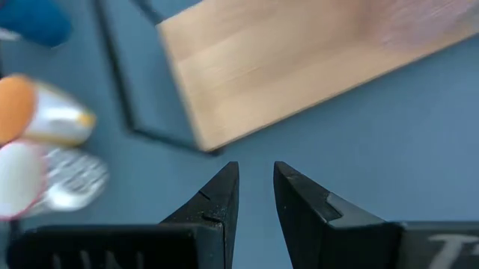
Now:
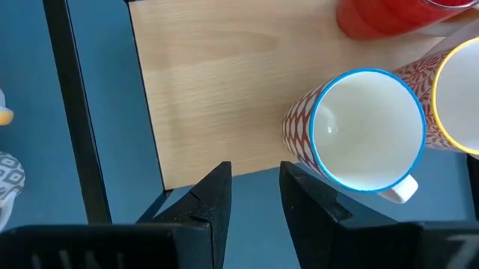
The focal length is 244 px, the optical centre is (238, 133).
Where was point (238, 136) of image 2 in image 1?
[258, 91]
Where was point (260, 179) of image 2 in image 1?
[297, 138]
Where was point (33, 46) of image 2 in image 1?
[107, 80]
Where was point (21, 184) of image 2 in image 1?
[101, 182]
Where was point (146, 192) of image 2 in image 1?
[195, 170]
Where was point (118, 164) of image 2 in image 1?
[170, 150]
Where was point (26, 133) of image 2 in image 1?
[105, 141]
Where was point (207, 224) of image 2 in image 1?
on the gripper
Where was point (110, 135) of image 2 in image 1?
[161, 129]
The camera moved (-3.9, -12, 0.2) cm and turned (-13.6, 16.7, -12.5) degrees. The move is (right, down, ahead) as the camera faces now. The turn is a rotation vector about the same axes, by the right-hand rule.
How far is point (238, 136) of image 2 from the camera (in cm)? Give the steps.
Match in image 1: (258, 91)
Lens distortion: small
With the camera's turn undone = (258, 91) rotated by (13.6, -16.7, 12.5) degrees = (201, 24)
Shift in y = 24 − 136 = -112 px
Pixels from centre = 24 − 133 = -109 px
Depth = (focal length × move down − pixels from centre × move ahead) / shift = (244 × (-12) − (-109) × 0.2) / (-112) = (-2928 − (-21.8)) / (-112) = -2906.2 / (-112) = 25.9 cm
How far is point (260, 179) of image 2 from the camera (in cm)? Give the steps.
Match in image 1: (297, 138)
Lens distortion: small
With the camera's turn undone = (297, 138) rotated by (13.6, -16.7, 12.5) degrees = (229, 85)
Shift in y = 85 − 179 = -94 px
Pixels from centre = 85 − 133 = -48 px
Depth = (focal length × move down − pixels from centre × move ahead) / shift = (244 × (-12) − (-48) × 0.2) / (-94) = (-2928 − (-9.6)) / (-94) = -2918.4 / (-94) = 31.0 cm
